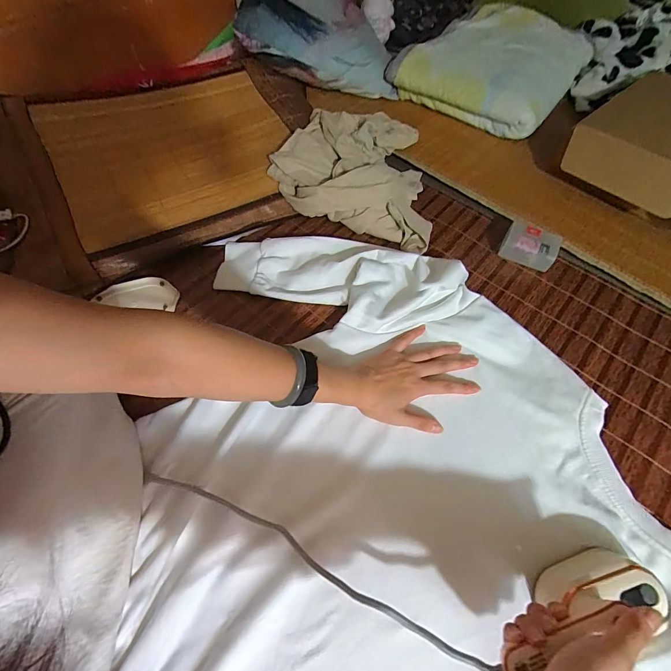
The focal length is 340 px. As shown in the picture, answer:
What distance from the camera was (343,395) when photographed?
42.5cm

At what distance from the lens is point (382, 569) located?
0.38 metres

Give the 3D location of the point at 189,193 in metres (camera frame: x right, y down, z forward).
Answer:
(-0.258, -0.251, 0.606)

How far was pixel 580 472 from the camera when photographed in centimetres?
42.6

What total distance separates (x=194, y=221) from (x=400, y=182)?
36.1 centimetres

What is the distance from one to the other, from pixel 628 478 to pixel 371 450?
0.32m

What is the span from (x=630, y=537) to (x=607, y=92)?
0.88 metres

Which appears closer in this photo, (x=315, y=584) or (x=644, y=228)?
(x=315, y=584)

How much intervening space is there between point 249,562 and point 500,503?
298mm

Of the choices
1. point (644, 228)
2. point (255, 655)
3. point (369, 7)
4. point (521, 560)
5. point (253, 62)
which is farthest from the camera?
point (369, 7)

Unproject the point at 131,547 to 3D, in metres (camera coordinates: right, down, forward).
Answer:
(-0.217, 0.226, 0.366)

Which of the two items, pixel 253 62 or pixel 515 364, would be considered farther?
pixel 253 62

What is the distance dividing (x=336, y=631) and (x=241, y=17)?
37.49 inches

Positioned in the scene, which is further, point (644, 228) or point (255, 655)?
point (644, 228)

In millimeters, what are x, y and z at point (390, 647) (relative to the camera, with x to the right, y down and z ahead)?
(54, 311, 343)

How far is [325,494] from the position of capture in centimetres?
41.3

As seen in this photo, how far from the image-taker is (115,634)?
33.4cm

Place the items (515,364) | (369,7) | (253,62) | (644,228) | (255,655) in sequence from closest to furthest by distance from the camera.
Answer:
(255,655)
(515,364)
(644,228)
(253,62)
(369,7)

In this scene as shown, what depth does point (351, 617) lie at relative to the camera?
35.6 cm

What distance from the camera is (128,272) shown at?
552mm

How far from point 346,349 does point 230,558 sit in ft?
0.95

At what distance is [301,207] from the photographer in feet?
1.94

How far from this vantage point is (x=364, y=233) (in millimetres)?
615
